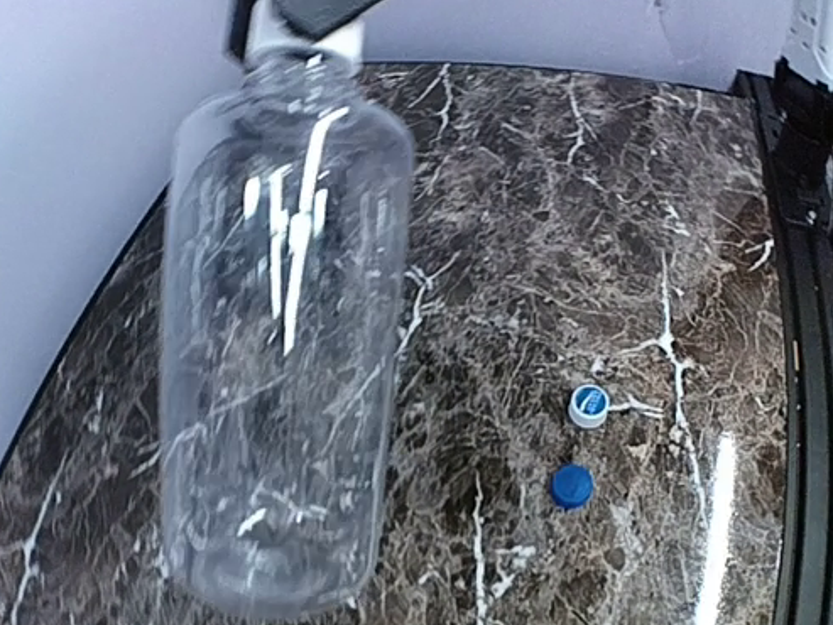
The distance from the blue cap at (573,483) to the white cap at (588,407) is 61 mm.
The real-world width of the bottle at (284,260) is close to 60 mm.
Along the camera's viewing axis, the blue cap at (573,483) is 394 mm out.
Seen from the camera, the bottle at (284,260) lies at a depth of 132 mm.
